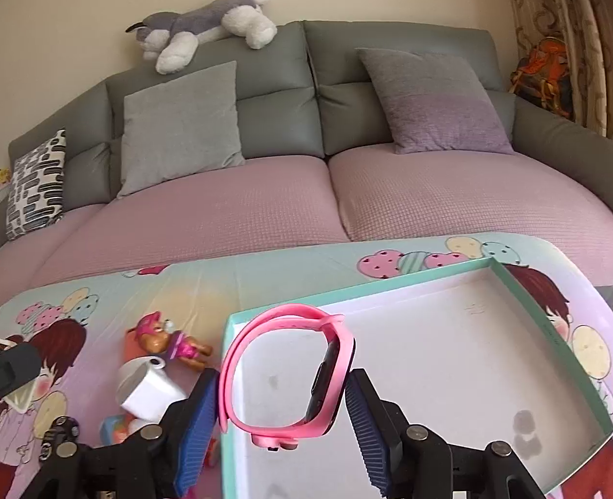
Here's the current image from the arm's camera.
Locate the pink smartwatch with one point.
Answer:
289,376
